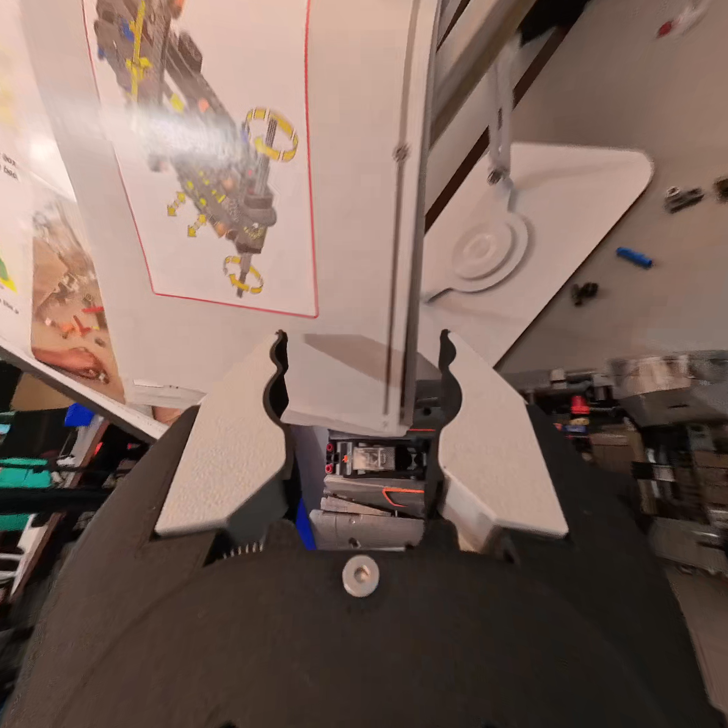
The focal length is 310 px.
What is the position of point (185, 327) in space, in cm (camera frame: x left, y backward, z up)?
(10.4, -17.8, 2.1)

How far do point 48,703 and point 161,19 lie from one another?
0.679 feet

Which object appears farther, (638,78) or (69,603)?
(638,78)

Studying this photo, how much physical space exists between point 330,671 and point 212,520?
3.4 centimetres

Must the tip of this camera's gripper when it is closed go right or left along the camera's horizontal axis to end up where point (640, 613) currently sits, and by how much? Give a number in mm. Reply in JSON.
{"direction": "right", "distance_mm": 43}

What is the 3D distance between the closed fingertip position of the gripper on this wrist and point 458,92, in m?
0.14

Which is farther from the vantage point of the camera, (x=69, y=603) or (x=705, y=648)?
(x=705, y=648)

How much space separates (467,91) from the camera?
16.3 centimetres

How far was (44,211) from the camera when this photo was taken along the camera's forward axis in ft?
0.59

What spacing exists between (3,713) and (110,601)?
0.01 metres

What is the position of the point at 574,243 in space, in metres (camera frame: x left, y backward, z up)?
(-0.170, -0.248, 0.098)

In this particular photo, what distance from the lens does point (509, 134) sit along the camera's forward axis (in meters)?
0.25

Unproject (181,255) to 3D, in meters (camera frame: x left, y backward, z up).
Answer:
(0.096, -0.161, 0.057)

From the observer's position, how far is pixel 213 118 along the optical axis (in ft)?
0.43

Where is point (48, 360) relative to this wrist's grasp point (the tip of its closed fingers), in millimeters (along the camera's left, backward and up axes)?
(227, -68, -13)

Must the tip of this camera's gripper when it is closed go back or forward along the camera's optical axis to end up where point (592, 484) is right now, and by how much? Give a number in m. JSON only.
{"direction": "back", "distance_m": 0.084}

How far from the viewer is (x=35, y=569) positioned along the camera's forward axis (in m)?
2.02

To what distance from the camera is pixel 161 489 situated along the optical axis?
67mm

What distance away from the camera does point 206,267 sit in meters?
0.16

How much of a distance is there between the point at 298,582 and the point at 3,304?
1.061ft

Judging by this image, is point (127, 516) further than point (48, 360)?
No

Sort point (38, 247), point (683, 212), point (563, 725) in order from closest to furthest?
point (563, 725) → point (38, 247) → point (683, 212)

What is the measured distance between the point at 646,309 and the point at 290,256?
0.772 ft

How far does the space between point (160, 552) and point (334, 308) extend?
0.12 metres

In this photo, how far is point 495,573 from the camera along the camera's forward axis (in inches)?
1.94

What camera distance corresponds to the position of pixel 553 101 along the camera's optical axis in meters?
0.30

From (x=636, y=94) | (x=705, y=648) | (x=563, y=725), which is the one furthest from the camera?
(x=636, y=94)
